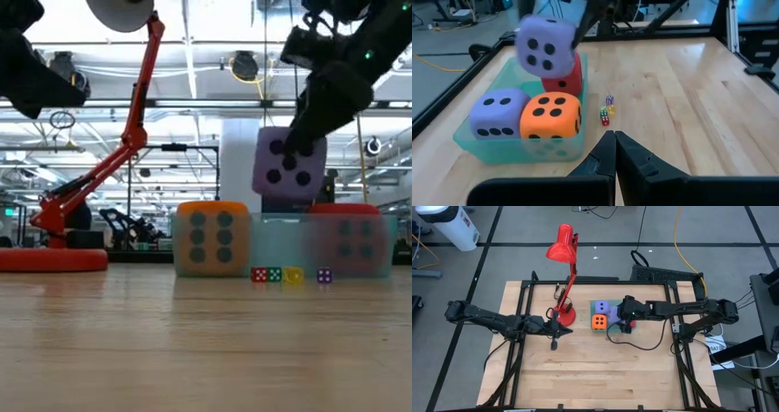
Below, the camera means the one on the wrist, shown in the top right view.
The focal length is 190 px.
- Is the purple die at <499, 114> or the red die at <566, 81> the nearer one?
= purple die
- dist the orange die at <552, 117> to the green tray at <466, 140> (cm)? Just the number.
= 12.4
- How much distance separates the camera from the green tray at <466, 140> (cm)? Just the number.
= 25.3
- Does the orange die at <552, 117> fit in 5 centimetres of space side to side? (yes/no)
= no
